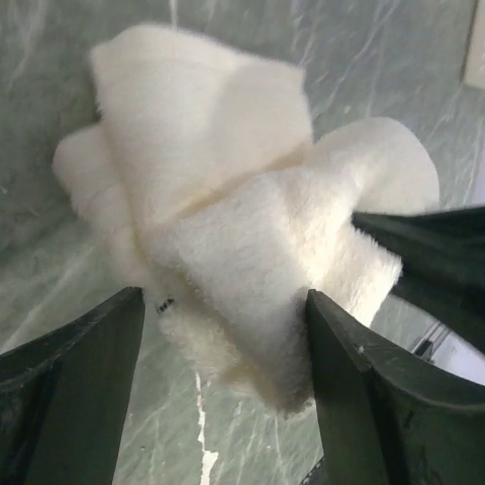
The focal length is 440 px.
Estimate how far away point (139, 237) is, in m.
0.14
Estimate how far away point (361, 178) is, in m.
0.17
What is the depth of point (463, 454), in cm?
4.9
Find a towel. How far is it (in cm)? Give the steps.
Pixel: (215, 201)
Opposite edges: (82, 130), (385, 296)
Span in pixels = √((385 - 82)² + (296 - 130)²) = 345 px
Real span ≈ 12.7 cm
Depth = focal length × real span / span in pixels = 440 × 12.7 / 345 = 16.2 cm
